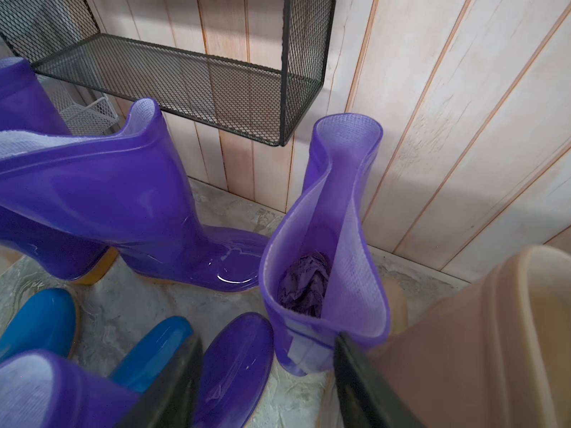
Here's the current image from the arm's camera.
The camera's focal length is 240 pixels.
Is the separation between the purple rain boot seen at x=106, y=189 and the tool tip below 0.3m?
Yes.
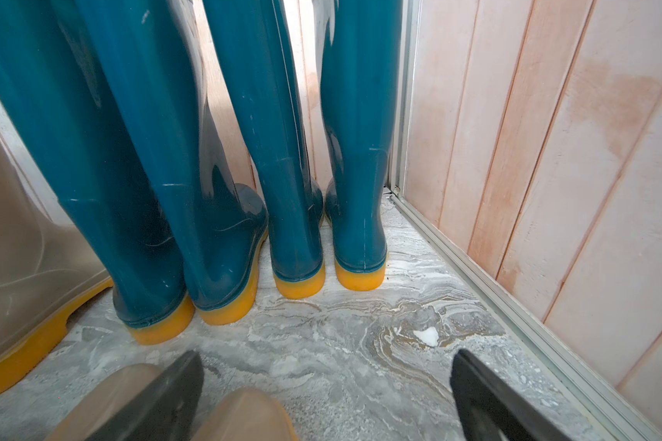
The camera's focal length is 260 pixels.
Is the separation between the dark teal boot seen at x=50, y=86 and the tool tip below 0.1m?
No.
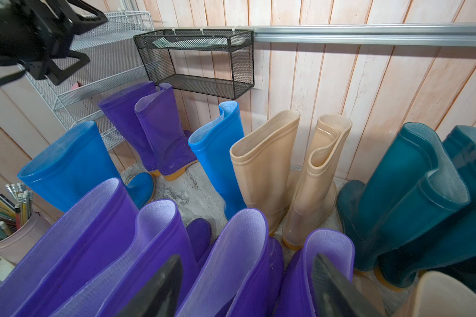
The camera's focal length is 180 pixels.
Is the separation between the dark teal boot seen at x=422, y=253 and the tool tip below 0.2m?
No.
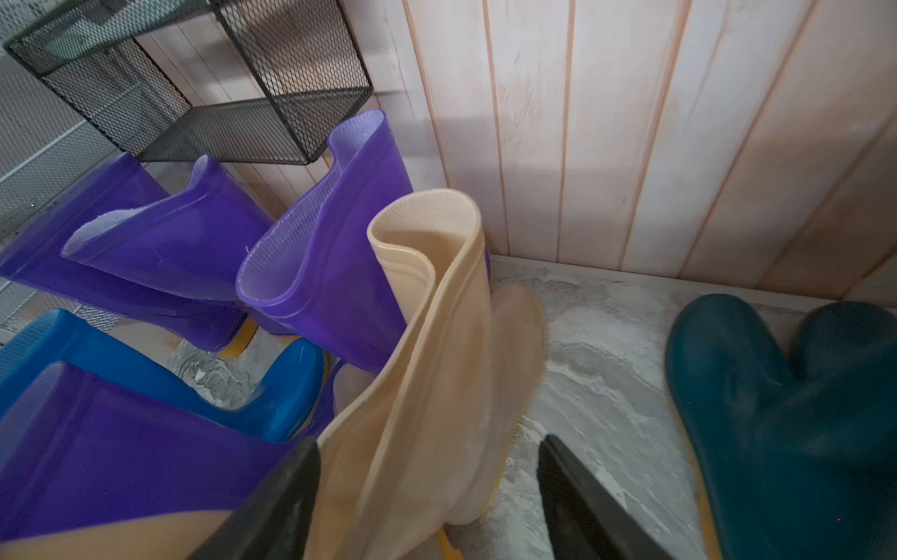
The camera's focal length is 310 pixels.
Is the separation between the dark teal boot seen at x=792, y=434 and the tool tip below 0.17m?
No.
